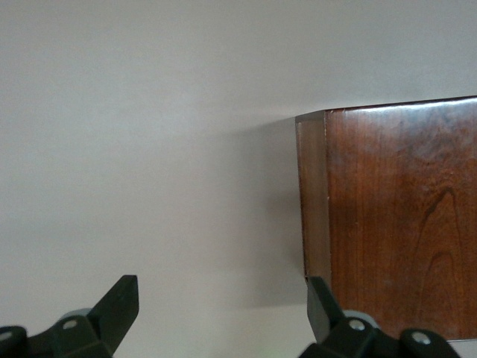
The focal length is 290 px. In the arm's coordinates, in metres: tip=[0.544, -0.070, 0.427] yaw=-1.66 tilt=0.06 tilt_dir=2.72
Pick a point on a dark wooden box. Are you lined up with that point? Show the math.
Dark wooden box: pixel (388, 171)
Spot straight below the gripper: (240, 182)
Offset right in the image ≈ 0.199 m
Offset up in the image ≈ 0.043 m
Image right, in the arm's axes = (cos(yaw), sin(yaw)) = (cos(-1.66), sin(-1.66)) = (-0.089, -0.996)
Image up, in the arm's axes = (-sin(yaw), cos(yaw)) = (0.996, -0.089)
Move = offset right * image right + offset up * image up = 0.199 * (-0.089, -0.996) + 0.043 * (0.996, -0.089) = (0.025, -0.202) m
New position = tip + move = (0.544, -0.070) + (0.025, -0.202) = (0.569, -0.272) m
Distance to move = sqrt(0.025^2 + (-0.202)^2) = 0.204 m
Lined up (within 0.02 m)? 0.204 >= 0.02, so no
